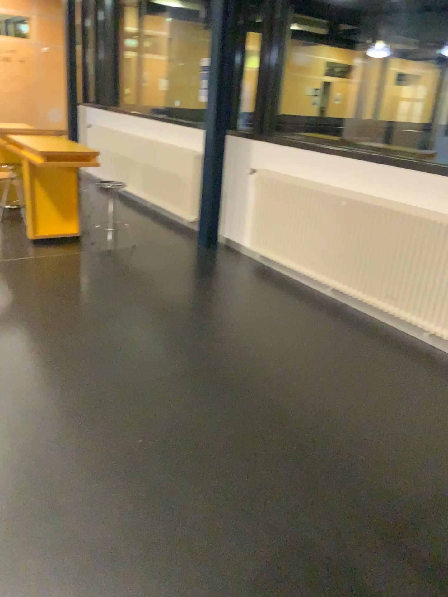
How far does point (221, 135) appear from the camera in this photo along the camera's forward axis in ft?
15.2

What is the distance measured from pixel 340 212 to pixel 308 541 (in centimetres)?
255

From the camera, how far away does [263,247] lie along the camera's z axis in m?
4.61

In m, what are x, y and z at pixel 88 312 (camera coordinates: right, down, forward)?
(-0.90, 0.14, 3.31)

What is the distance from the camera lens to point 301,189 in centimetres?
404

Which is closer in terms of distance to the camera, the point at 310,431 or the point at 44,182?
the point at 310,431

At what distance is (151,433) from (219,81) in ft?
11.3

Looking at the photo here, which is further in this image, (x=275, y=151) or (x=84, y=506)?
(x=275, y=151)

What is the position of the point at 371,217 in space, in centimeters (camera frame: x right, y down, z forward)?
(105, -53, 352)

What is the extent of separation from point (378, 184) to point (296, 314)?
43.1 inches

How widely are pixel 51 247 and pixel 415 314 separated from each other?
3.16m

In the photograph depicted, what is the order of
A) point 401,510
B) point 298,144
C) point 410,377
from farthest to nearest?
point 298,144, point 410,377, point 401,510

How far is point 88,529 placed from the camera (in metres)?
1.71

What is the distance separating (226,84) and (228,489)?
3754 mm

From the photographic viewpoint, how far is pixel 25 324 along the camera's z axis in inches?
121

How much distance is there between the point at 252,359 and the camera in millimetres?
2924

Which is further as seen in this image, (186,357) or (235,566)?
(186,357)

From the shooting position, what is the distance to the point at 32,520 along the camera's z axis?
5.67 feet

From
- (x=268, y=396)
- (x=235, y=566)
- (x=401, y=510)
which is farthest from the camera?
(x=268, y=396)

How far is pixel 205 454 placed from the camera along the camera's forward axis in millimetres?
2113

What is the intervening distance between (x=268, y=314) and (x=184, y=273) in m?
0.99

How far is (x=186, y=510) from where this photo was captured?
1824mm

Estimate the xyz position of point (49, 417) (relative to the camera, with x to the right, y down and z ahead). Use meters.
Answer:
(-0.79, 0.57, 2.25)
